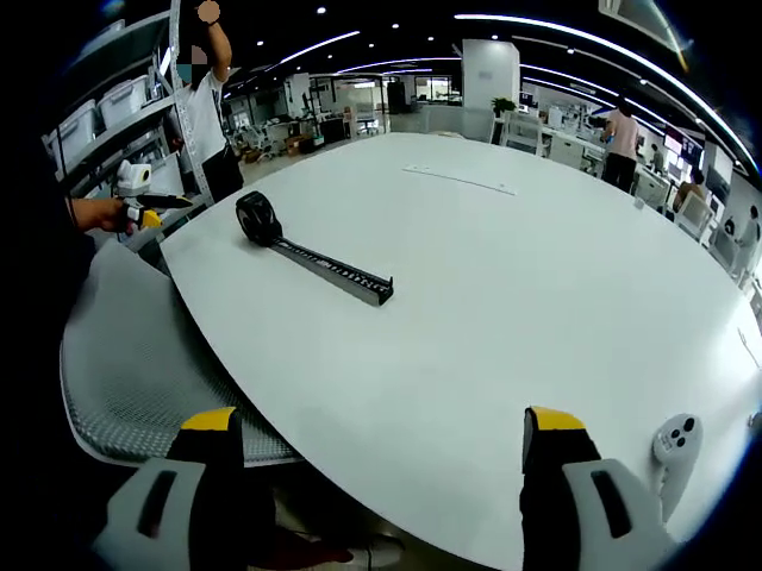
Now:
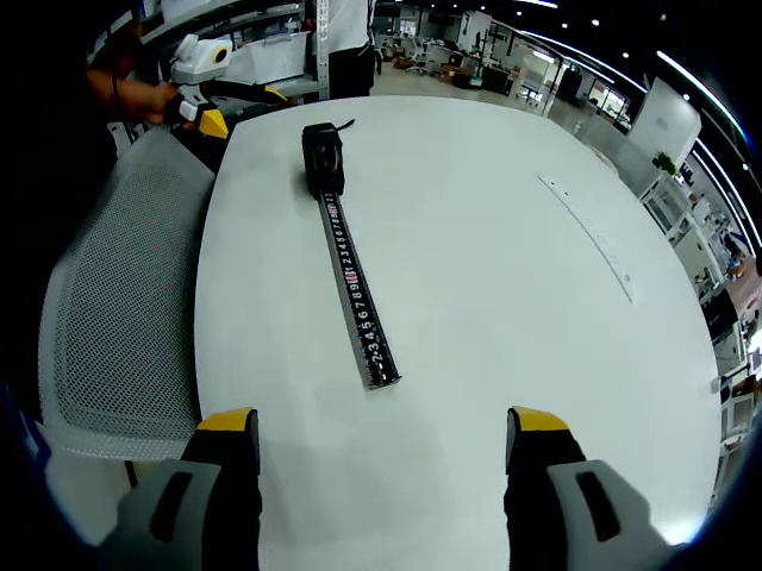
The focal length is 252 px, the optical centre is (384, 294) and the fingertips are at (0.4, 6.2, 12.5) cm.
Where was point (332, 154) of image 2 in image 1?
[267, 207]
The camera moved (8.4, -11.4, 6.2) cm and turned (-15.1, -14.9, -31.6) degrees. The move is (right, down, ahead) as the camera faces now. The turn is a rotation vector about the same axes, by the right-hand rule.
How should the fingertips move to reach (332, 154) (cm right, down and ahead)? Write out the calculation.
Same point in image 1: (267, 207)
Lens distortion: significant, but it mostly cancels in the depth
With the camera's turn undone = (267, 207) rotated by (15.1, 14.9, 31.6) degrees = (411, 96)
Disparity in x = 411 - 332 = 79 px
Pixels from centre = 411 - 384 = 27 px
Depth = (focal length × move right - pixels from centre × move ahead) / disparity = (252 × 8.4 - 27 × 6.2) / 79 = (2116.8 - 167.4) / 79 = 1949.4 / 79 = 24.7 cm
Right of the camera ≈ -5.8 cm
Down from the camera ≈ -15.8 cm
Offset = (right, down, depth) - fingertips = (-5.8, -15.8, 24.7) - (0.4, 6.2, 12.5) = (-6.2, -22.0, 12.2) cm
Would the fingertips close on that exact spot? no
